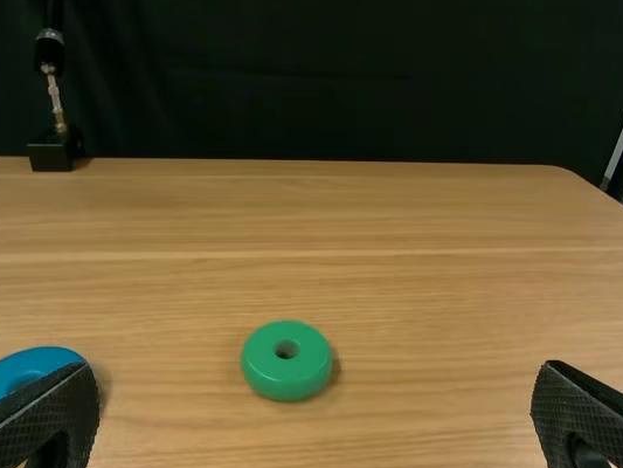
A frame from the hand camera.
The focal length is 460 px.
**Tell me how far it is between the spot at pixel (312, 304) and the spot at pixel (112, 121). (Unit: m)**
0.476

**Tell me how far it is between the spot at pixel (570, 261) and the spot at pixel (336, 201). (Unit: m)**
0.250

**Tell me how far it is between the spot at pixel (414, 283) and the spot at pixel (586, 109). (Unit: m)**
0.564

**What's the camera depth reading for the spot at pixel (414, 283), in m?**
0.400

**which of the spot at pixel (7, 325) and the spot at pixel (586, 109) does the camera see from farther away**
spot at pixel (586, 109)

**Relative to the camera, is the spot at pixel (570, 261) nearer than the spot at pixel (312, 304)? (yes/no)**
no

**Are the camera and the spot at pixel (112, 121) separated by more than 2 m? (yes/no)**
no

